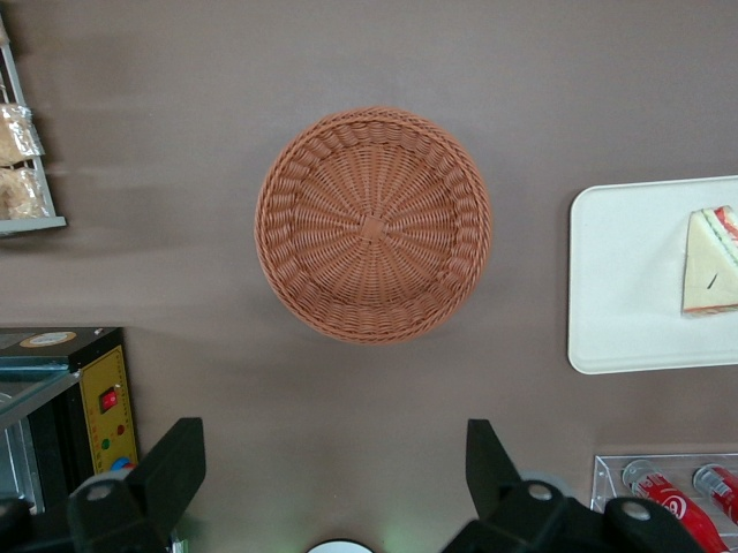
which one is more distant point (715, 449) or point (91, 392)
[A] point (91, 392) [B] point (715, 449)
[B]
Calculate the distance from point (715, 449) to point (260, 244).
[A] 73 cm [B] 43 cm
[A]
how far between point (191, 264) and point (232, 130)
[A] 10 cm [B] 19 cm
[B]
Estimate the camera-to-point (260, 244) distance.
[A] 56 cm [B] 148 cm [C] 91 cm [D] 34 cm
[A]
